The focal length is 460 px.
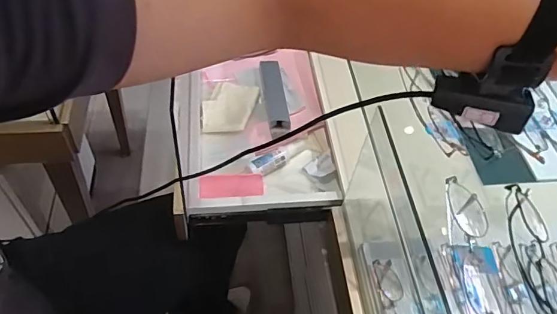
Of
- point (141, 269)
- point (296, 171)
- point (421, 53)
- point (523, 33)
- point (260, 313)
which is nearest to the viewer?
point (523, 33)

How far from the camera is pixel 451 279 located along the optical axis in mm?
591

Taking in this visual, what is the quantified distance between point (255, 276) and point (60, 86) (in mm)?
1059

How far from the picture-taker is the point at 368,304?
23.08 inches

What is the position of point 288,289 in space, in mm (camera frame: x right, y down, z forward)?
(27, 355, 1226)

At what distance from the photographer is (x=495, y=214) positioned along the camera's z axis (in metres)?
0.666

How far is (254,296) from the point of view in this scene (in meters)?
1.237

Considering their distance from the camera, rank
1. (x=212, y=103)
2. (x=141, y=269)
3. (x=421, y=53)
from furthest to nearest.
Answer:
(x=212, y=103), (x=141, y=269), (x=421, y=53)

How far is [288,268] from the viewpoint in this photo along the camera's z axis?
4.056 ft

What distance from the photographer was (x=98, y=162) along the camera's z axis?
1.548 metres

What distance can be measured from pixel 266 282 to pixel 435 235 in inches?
26.96

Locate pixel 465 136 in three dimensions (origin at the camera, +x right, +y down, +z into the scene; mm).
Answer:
(197, -22, 483)

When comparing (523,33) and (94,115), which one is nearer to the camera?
(523,33)

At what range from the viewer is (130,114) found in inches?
66.92

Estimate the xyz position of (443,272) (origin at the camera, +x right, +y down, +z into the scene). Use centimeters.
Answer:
(21.5, 15.0, 59.5)

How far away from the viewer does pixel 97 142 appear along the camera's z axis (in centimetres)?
162.2

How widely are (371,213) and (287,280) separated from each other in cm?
62.3

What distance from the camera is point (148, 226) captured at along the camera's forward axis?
74.1 centimetres

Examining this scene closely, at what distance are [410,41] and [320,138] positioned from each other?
1.805ft

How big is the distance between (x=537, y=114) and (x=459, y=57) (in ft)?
0.892

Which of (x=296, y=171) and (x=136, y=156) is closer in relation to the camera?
(x=296, y=171)

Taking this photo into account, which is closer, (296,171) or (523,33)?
(523,33)

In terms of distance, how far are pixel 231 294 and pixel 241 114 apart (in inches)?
23.38
